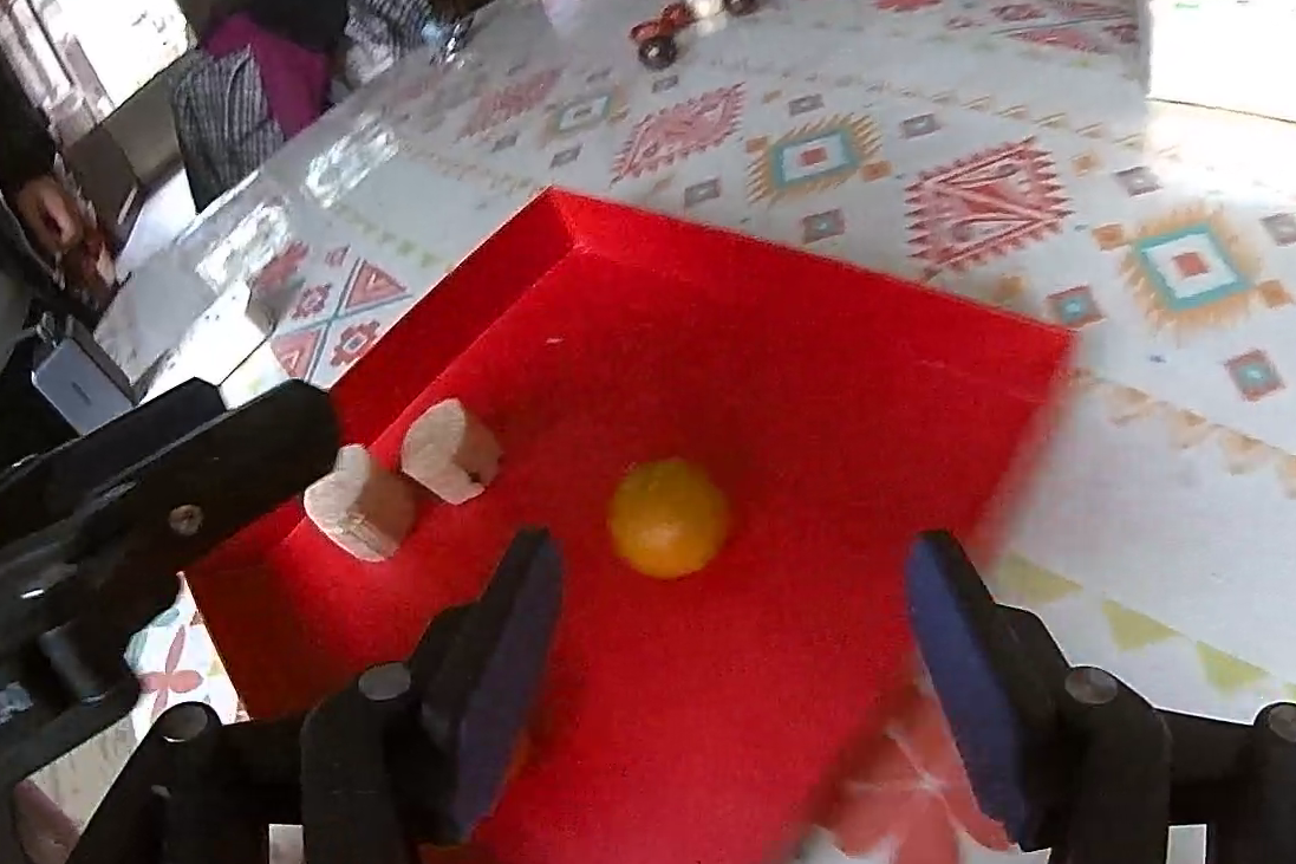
[INFO] required jaw opening for the orange at (x=668, y=519): 3.3 cm
[INFO] distance the orange at (x=668, y=519) to the tissue box at (x=1231, y=56): 33.2 cm
[INFO] the orange at (x=668, y=519) camera range: 19.1 cm
